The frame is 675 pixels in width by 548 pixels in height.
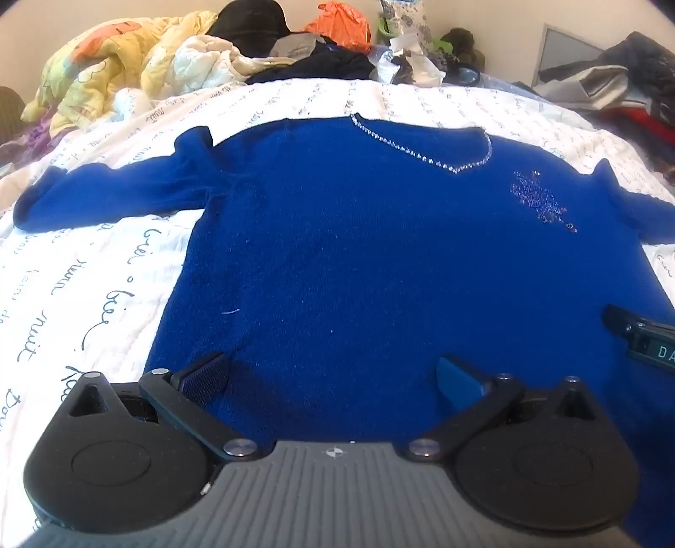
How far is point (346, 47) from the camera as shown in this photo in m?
1.045

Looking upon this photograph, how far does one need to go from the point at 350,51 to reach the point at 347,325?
77.2cm

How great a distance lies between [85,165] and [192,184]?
0.658ft

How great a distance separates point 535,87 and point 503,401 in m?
2.286

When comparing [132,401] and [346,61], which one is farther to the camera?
[346,61]

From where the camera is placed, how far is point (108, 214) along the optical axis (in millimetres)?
231

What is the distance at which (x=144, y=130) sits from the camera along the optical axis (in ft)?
1.170

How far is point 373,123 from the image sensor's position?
361 millimetres

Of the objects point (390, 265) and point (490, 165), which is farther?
point (490, 165)

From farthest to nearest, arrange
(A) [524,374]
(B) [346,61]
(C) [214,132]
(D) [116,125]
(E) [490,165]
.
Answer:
(B) [346,61], (D) [116,125], (C) [214,132], (E) [490,165], (A) [524,374]

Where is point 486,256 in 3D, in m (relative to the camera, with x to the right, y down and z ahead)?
(0.104, -0.019, 0.202)

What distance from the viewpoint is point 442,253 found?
0.202 metres

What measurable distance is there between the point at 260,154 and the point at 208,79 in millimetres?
463

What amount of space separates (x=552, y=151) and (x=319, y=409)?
48.8 centimetres

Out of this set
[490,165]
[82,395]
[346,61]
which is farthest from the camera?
[346,61]

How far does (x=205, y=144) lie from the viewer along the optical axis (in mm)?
275

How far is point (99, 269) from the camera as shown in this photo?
19.1cm

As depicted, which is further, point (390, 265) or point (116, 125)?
point (116, 125)

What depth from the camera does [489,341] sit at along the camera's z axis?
0.517ft

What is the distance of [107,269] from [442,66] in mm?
995

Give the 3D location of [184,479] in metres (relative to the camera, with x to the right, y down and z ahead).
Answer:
(-0.030, 0.038, 0.047)

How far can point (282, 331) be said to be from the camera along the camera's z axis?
160 mm

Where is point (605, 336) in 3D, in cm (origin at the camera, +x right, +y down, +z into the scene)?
(18.5, 3.6, 15.6)
